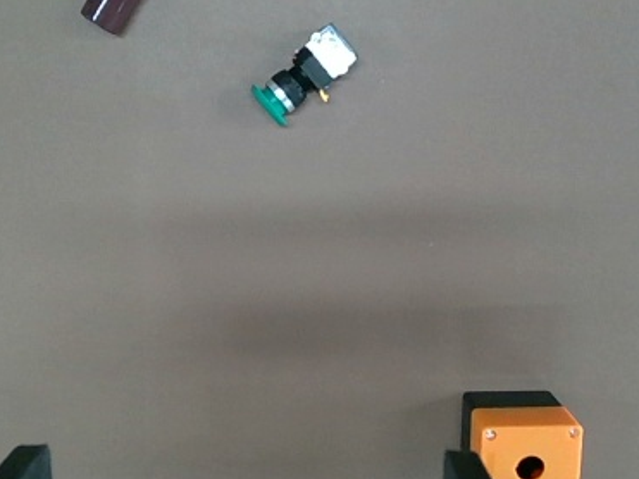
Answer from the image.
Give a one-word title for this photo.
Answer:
Components
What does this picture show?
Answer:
A plain grey-brown surface seen from above, with a green-capped push button near the top, part of an orange and black box at the lower right, and a dark reddish-brown object cut off at the top left.
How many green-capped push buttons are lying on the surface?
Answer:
There is one green-capped push button.
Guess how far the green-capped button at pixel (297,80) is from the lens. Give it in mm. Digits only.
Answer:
491
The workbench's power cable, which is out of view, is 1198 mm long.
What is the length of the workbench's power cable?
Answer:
1198 mm
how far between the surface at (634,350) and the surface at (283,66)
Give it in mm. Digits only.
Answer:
371
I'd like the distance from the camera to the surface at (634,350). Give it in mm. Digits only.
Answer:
563
